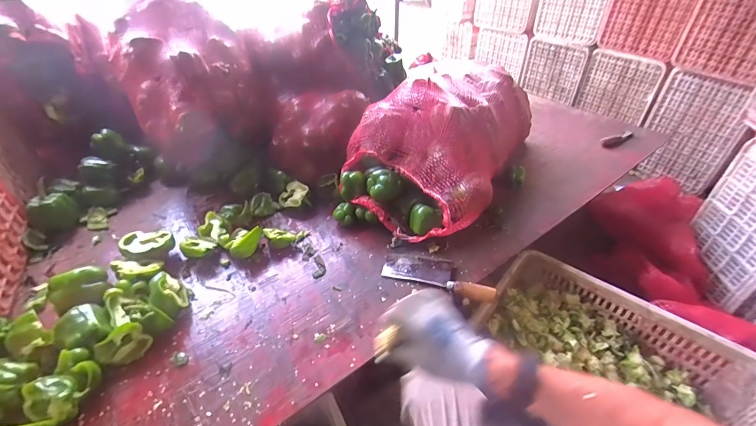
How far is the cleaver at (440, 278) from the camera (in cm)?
78.6
